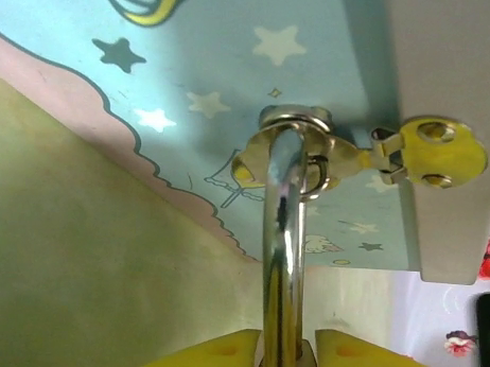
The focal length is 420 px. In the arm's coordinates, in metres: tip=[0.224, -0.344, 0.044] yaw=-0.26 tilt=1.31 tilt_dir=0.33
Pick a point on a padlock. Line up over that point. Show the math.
Padlock: pixel (282, 238)
Going straight down, the gripper lands at: (166, 313)
Error right in the picture ~ -0.033 m (measured in the arm's xy plane; from this camera angle, the point appears right of the landing spot)
Error up in the picture ~ 0.022 m
Picture right, in the arm's axes = (cos(yaw), sin(yaw)) = (cos(-0.26), sin(-0.26)) = (0.966, -0.257)
Picture up, in the arm's axes = (-sin(yaw), cos(yaw)) = (0.257, 0.966)
Move = error right * picture right + error up * picture up = -0.033 * (0.966, -0.257) + 0.022 * (0.257, 0.966) = (-0.026, 0.030) m
Goal = tip + move = (0.224, -0.344) + (-0.026, 0.030) = (0.198, -0.314) m
Distance to move = sqrt((-0.026)**2 + 0.030**2) = 0.040 m
Already lined up (within 0.02 m)? 0.040 >= 0.02, so no
